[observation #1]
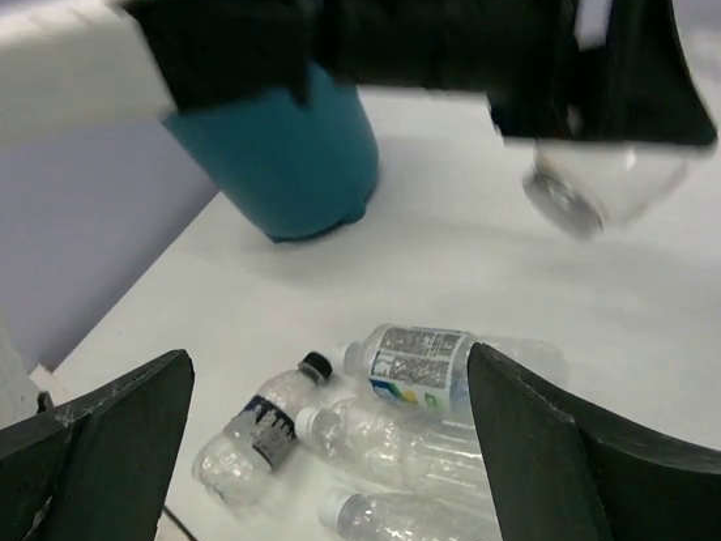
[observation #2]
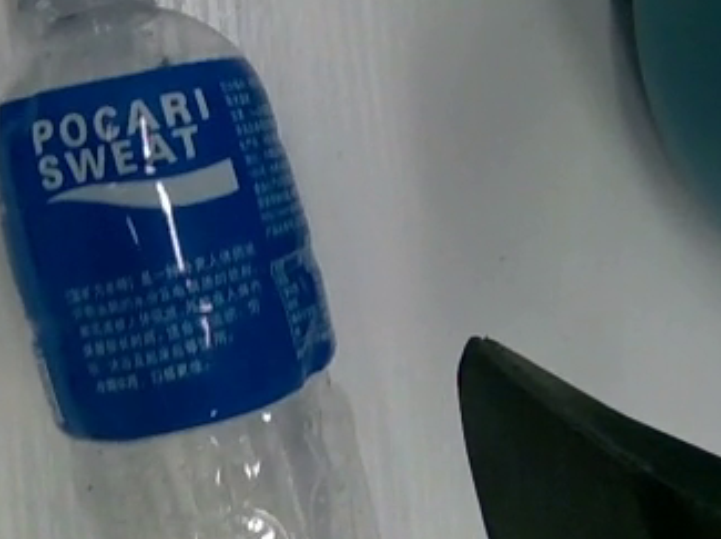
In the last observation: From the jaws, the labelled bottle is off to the left as seen in the photo.
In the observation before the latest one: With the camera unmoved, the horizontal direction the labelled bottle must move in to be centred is right.
